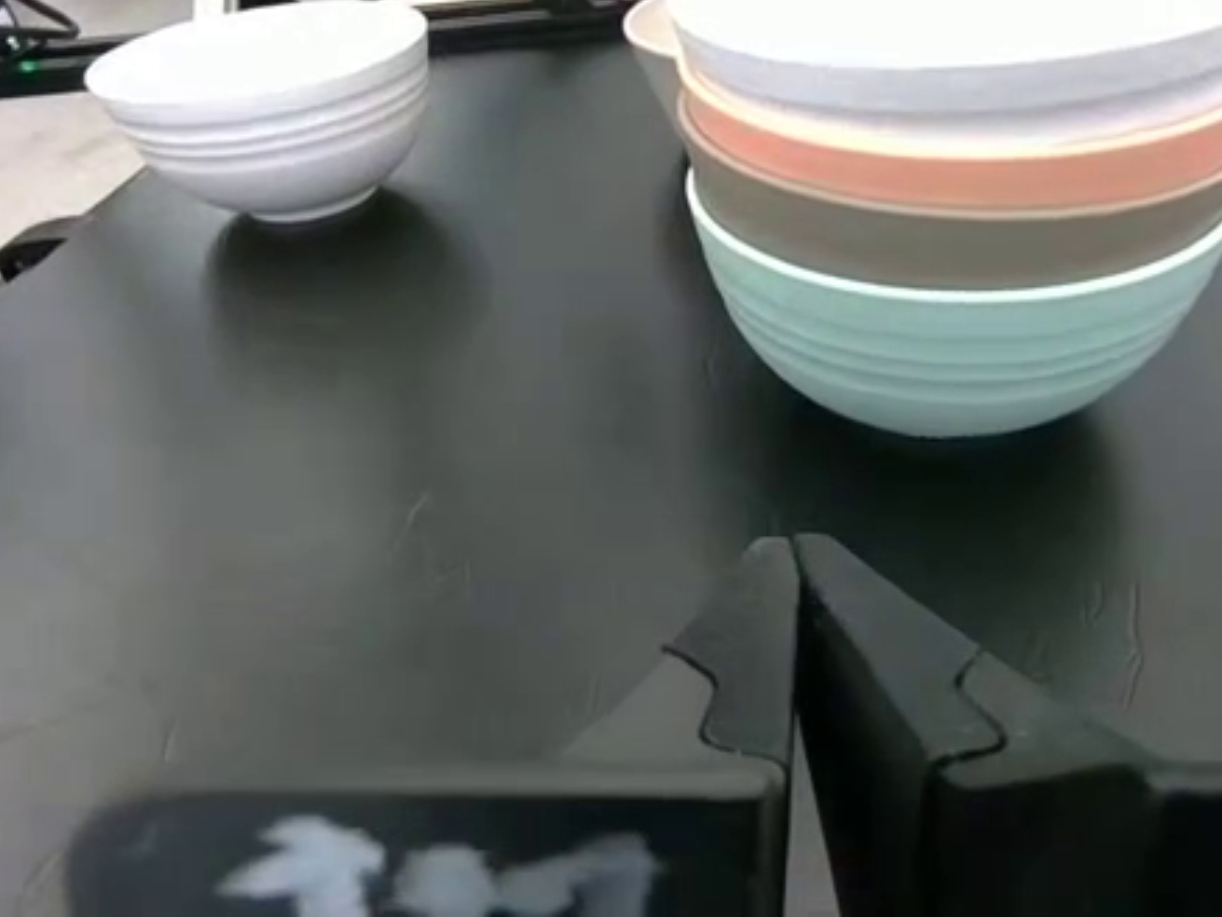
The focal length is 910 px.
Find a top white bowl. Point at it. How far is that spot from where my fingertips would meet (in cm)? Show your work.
Where the fingertips would meet: at (787, 574), depth ~ 10.9 cm
Top white bowl: at (325, 37), depth ~ 45.6 cm
Ahead = object depth - fingertip depth = 45.6 - 10.9 = 34.7 cm
Right of the fingertips ~ -20.0 cm
Down from the fingertips ~ -21.2 cm
Total distance = sqrt(ahead**2 + right**2 + down**2) = sqrt(34.7**2 + (-20.0)**2 + (-21.2)**2) = 45.3 cm
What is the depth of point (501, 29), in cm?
63.2
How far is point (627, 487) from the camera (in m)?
0.274
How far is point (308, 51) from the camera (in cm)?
45.5
